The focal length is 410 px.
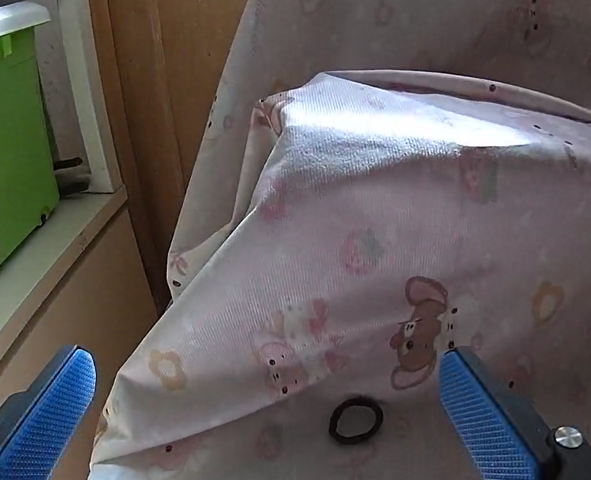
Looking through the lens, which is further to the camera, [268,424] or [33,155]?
[33,155]

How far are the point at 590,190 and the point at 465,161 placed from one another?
0.092m

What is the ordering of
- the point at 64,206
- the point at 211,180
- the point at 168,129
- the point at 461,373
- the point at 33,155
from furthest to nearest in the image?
the point at 168,129
the point at 64,206
the point at 33,155
the point at 211,180
the point at 461,373

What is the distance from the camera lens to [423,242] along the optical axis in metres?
0.235

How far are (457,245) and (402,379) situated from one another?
10.9 cm

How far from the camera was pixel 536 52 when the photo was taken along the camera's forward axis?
0.356 m

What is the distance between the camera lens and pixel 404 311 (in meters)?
0.257

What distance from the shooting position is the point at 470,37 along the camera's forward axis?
344 millimetres

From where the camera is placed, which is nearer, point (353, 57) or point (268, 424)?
point (268, 424)

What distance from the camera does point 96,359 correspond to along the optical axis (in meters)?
0.503

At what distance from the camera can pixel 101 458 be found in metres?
0.249

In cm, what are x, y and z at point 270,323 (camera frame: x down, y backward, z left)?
(5.3, -25.6, 1.5)

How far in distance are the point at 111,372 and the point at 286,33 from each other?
50.9 centimetres

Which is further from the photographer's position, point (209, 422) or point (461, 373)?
point (209, 422)

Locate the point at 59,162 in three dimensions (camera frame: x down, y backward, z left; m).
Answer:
(-0.109, -0.506, 0.331)

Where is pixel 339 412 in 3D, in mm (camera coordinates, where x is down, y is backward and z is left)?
(125, -281, -34)

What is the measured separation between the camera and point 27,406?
72mm

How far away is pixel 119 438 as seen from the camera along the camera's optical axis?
25.2cm

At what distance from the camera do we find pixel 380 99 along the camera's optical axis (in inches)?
9.75

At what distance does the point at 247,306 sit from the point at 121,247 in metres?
0.396

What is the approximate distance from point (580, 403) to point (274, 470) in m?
0.262

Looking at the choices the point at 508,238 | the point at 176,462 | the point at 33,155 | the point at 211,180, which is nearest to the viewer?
the point at 508,238

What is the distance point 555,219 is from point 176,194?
0.652m
